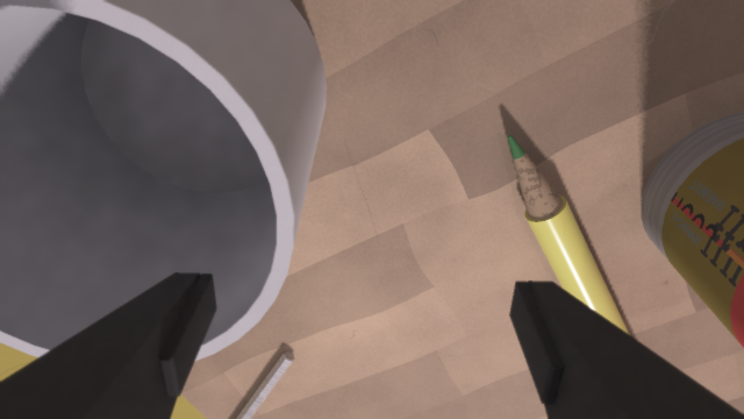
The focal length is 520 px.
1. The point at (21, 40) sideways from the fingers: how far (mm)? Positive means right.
-76
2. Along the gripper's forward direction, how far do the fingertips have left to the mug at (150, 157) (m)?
0.074
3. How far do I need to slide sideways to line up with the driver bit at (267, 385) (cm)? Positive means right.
-4.1
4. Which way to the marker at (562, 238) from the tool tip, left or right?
right
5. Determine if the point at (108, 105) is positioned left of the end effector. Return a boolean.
True
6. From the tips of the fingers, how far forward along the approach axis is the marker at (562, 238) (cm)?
6.6
